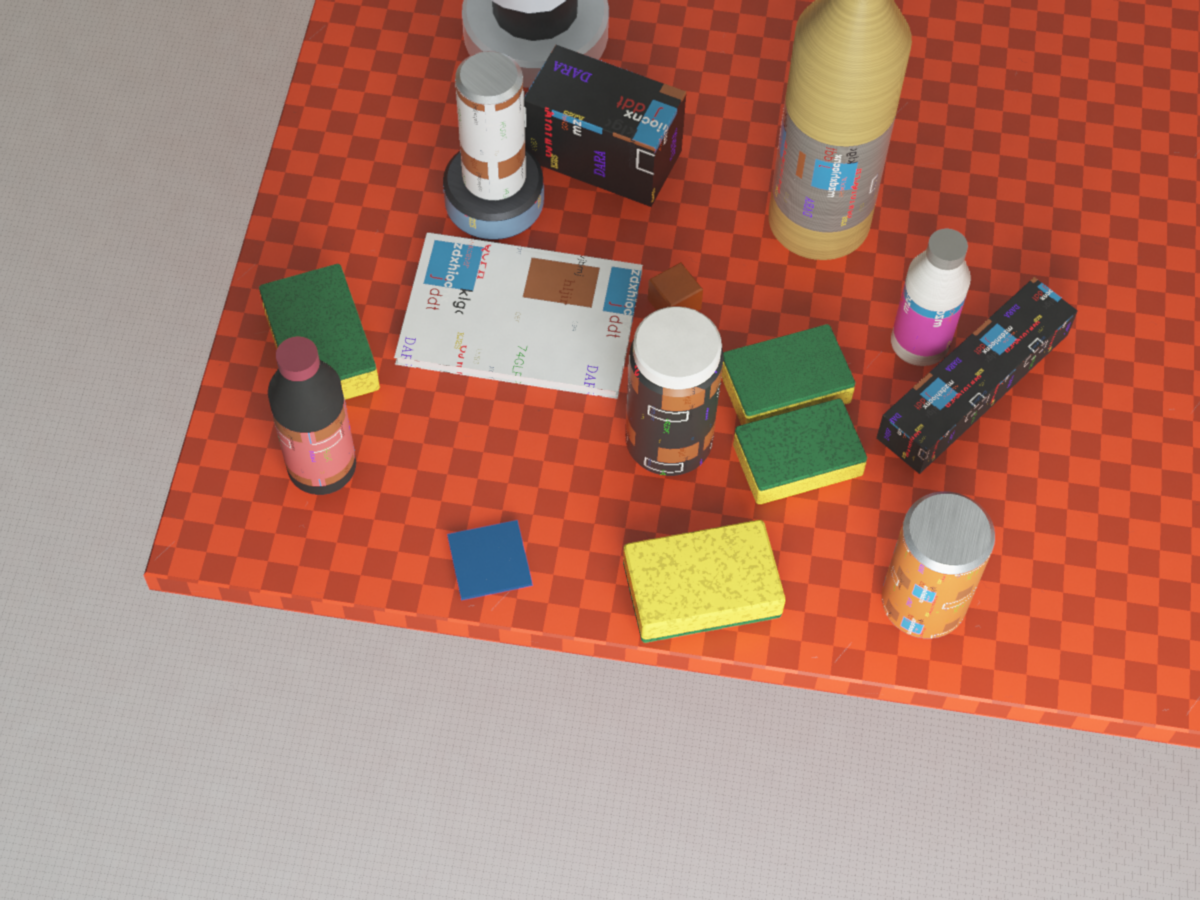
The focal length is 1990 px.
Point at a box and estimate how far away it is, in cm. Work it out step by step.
Pixel: (604, 125)
Endpoints: (581, 180), (623, 69)
Apparent size = √((623 - 581)² + (180 - 69)²) = 119 px
Actual size ≈ 10.1 cm
Distance = focal length · actual size / apparent size = 1990 · 10.1 / 119 = 168.9 cm
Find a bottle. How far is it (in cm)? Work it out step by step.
Pixel: (932, 300)
Endpoints: (903, 288), (962, 305)
Apparent size = √((962 - 903)² + (305 - 288)²) = 61 px
Actual size ≈ 4.7 cm
Distance = focal length · actual size / apparent size = 1990 · 4.7 / 61 = 153.3 cm
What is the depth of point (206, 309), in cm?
260.0
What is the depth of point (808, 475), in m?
1.550
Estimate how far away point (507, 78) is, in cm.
155.8
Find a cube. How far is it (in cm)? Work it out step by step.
Pixel: (675, 289)
Endpoints: (648, 286), (700, 286)
Apparent size = 700 - 648 = 52 px
Actual size ≈ 4.3 cm
Distance = focal length · actual size / apparent size = 1990 · 4.3 / 52 = 164.6 cm
